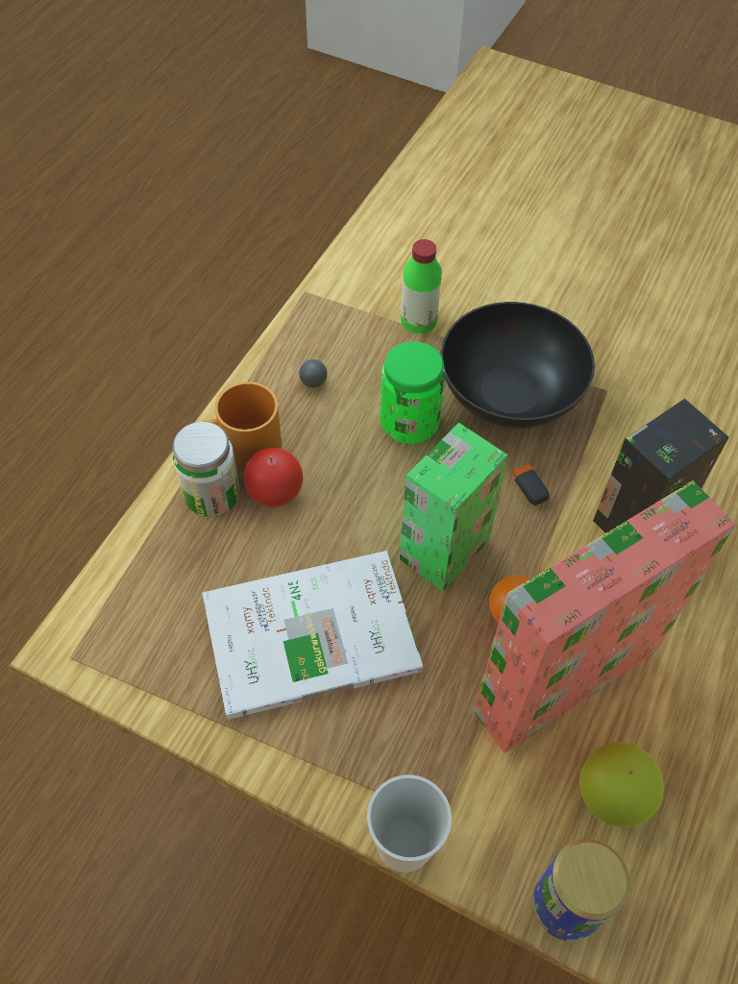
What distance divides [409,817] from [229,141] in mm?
2245

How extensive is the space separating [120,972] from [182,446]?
1.013 metres

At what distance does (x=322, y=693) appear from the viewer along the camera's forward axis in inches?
41.19

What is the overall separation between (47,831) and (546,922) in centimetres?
112.7

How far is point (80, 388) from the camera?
228.0 centimetres

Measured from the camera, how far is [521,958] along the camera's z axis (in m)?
1.642

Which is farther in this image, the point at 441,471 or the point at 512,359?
the point at 512,359

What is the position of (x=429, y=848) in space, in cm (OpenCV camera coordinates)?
(5.9, 34.7, 96.4)

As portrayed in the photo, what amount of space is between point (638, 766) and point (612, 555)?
24.2 cm

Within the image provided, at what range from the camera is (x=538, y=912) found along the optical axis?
92.1cm

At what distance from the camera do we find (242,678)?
104.7 centimetres

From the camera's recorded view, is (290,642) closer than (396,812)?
No

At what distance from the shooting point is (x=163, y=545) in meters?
1.151

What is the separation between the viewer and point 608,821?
950mm

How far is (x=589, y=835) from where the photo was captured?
981mm

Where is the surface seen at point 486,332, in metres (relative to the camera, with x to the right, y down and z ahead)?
(0.154, -0.208, 1.293)

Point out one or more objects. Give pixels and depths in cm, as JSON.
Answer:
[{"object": "jar", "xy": [206, 468], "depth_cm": 108.8}]
